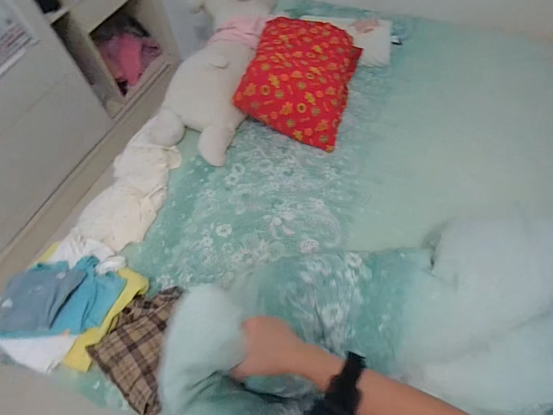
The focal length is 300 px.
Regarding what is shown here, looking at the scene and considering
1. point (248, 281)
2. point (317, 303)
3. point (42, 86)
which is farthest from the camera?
point (42, 86)

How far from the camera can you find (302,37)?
119.0 cm

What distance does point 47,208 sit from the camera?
149.1 cm

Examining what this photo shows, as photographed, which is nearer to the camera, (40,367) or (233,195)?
(40,367)

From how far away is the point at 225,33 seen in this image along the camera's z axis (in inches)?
50.47

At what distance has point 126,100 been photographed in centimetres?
182.2

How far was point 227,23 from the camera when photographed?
1308 millimetres

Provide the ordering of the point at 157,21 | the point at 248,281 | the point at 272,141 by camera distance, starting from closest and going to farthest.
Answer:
the point at 248,281 → the point at 272,141 → the point at 157,21

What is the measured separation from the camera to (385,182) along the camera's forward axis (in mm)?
1036

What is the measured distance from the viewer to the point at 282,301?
0.652 metres

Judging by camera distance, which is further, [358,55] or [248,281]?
[358,55]

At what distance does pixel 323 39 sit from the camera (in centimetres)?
120.0

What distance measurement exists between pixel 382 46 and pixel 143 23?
4.858 feet

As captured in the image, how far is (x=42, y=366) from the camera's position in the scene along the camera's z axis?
714mm

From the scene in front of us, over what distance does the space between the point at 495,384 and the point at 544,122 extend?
42.63 inches

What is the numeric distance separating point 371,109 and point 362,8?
0.628 m

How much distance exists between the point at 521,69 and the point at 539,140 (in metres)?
0.344

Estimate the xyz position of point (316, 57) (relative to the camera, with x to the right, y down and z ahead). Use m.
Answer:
(0.155, -0.582, 1.152)

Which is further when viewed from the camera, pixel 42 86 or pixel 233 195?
pixel 42 86

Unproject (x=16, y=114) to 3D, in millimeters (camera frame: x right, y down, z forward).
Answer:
(-1118, -400, 1271)

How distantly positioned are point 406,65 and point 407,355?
47.00 inches

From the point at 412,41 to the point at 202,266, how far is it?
133.5 cm

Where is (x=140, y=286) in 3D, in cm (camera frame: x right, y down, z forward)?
(-38.1, 22.2, 83.1)
